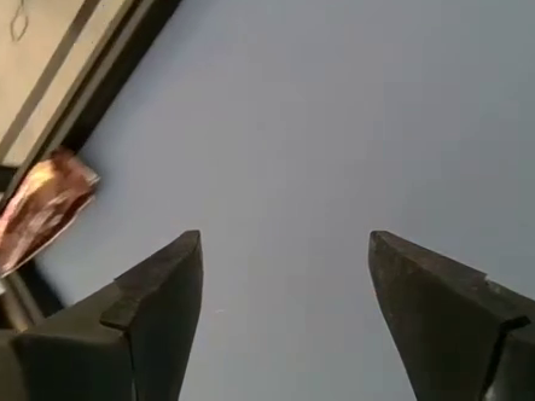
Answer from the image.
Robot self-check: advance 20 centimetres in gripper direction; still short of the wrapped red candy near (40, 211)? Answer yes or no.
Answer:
no
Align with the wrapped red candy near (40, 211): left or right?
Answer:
left
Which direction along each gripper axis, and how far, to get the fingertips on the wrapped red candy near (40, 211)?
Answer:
13.9 centimetres to the left, 4.0 centimetres down and 12.2 centimetres forward
